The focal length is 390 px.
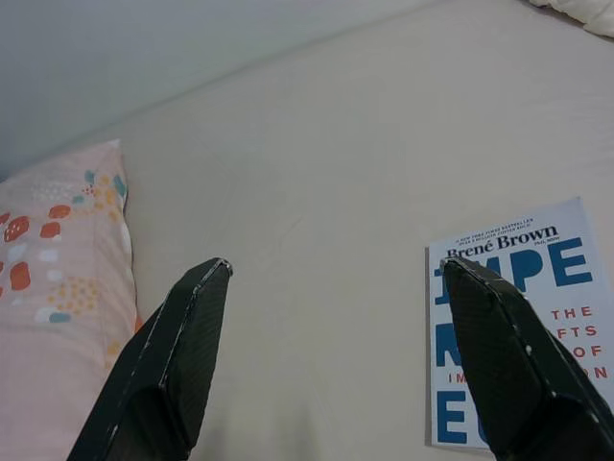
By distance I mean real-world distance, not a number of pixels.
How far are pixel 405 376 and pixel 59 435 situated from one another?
29.2 cm

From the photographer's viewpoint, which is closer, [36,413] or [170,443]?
[170,443]

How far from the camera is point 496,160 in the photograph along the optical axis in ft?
1.698

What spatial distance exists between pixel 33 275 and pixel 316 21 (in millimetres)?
705

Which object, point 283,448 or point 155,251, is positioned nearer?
point 283,448

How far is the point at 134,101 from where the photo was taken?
835mm

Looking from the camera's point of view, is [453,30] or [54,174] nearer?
[54,174]

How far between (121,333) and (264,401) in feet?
0.581

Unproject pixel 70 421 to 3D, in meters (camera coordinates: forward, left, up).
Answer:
(0.327, 0.201, -0.157)

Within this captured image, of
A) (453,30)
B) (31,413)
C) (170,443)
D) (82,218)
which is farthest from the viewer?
(453,30)

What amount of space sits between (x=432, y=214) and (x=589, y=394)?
42.8 centimetres

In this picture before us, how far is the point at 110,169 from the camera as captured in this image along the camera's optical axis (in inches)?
24.77

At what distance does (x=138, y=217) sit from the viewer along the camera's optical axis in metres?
0.618

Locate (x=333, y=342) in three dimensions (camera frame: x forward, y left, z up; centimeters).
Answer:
(39.9, -2.2, -11.2)

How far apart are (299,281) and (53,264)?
280mm

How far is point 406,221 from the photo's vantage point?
480 mm

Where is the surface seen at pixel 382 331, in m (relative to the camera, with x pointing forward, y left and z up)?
(0.393, -0.070, -0.100)

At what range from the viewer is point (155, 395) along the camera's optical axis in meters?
0.066

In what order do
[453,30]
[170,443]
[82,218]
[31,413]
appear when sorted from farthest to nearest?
[453,30]
[82,218]
[31,413]
[170,443]

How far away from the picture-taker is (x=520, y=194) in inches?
18.57

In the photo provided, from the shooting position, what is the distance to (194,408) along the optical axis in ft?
0.258

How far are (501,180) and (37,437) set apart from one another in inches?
21.12

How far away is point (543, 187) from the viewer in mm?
473
